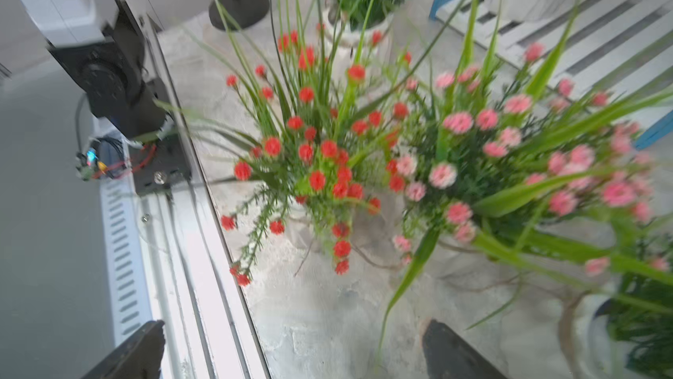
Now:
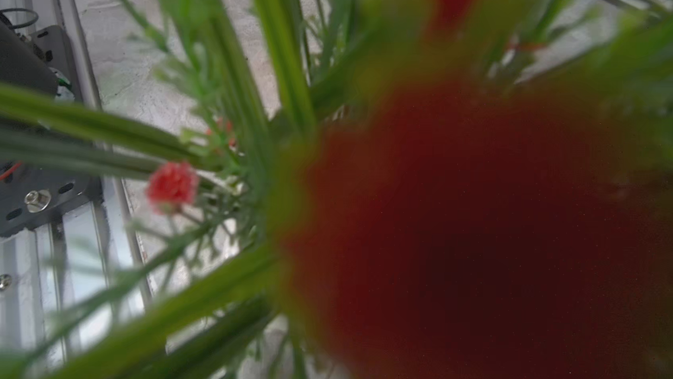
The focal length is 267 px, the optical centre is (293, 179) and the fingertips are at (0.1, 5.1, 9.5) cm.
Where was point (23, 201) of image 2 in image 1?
[153, 177]
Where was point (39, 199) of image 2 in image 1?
[161, 176]
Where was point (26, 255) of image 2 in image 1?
[154, 206]
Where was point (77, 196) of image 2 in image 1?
[179, 176]
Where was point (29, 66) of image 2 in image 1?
[155, 105]
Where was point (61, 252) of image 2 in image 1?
[171, 205]
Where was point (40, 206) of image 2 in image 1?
[161, 180]
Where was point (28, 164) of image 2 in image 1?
[152, 159]
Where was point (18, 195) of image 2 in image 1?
[148, 175]
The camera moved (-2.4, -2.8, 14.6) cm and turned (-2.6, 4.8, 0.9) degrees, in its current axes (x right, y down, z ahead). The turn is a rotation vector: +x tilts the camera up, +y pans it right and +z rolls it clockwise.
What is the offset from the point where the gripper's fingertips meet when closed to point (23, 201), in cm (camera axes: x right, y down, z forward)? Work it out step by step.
Match in image 1: (153, 177)
Lens distortion: small
Corrected for the turn = (153, 177) rotated by (2.6, -4.8, -0.9) degrees = (123, 167)
Parallax in x = 123 - 23 = 100 px
Pixels from centre = 123 - 293 = -170 px
Depth = (focal length · move right - pixels from centre · move ahead) / parallax = (267 · (-2.4) - (-170) · 14.6) / 100 = (-640.8 - (-2482)) / 100 = 1841.2 / 100 = 18.4 cm
Right of the camera = (x - centre x) · depth / focal length = (23 - 293) · 18.4 / 267 = -18.6 cm
Down from the camera = (y - centre y) · depth / focal length = (201 - 179) · 18.4 / 267 = 1.5 cm
Offset = (right, down, depth) - fingertips = (-18.6, 1.5, 18.4) - (0.1, 5.1, 9.5) = (-18.7, -3.6, 8.9) cm
Between the fingers? no
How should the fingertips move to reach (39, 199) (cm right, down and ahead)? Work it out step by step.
Match in image 1: (161, 176)
Lens distortion: small
Corrected for the turn = (161, 176) rotated by (2.6, -4.8, -0.9) degrees = (132, 166)
Parallax in x = 132 - 39 = 93 px
Pixels from centre = 132 - 293 = -161 px
Depth = (focal length · move right - pixels from centre · move ahead) / parallax = (267 · (-2.4) - (-161) · 14.6) / 93 = (-640.8 - (-2350.6)) / 93 = 1709.8 / 93 = 18.4 cm
Right of the camera ≈ -17.5 cm
Down from the camera ≈ 1.2 cm
Offset = (right, down, depth) - fingertips = (-17.5, 1.2, 18.4) - (0.1, 5.1, 9.5) = (-17.6, -3.9, 8.9) cm
Between the fingers? no
